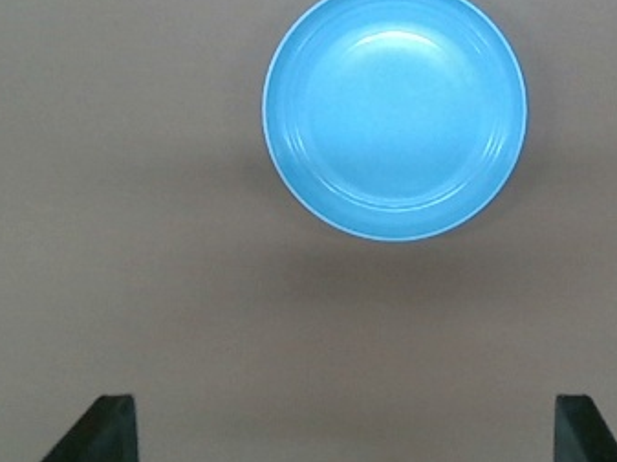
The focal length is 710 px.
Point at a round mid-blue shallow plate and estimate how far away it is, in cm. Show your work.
Position in the image: (396, 107)
Endpoints: (264, 110), (526, 110)
Size in pixels = 526 - 264 = 262 px
Physical size ≈ 19.6 cm
Depth = focal length · physical size / size in pixels = 710 · 19.6 / 262 = 53.1 cm
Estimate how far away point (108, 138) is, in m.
0.56
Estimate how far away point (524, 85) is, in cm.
55.2
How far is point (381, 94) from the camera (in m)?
0.55
